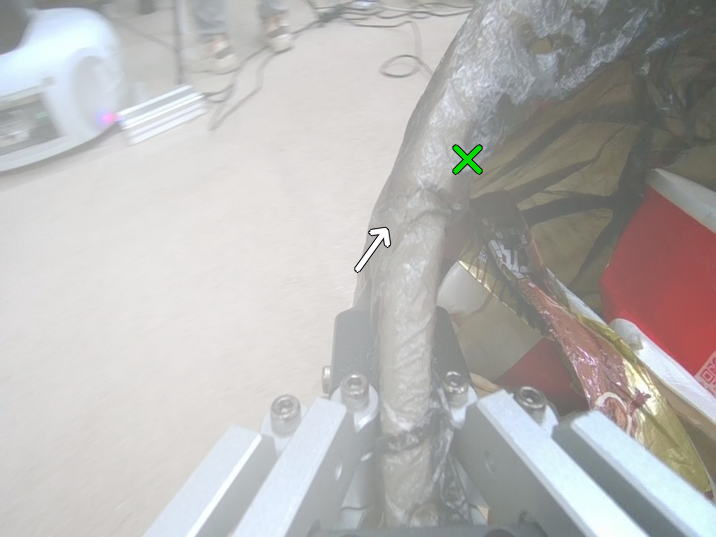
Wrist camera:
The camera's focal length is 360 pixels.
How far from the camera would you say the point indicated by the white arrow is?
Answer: approx. 10.9 centimetres
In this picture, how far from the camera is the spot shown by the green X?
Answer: approx. 10.8 centimetres
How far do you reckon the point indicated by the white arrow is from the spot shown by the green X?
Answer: approx. 2.9 centimetres
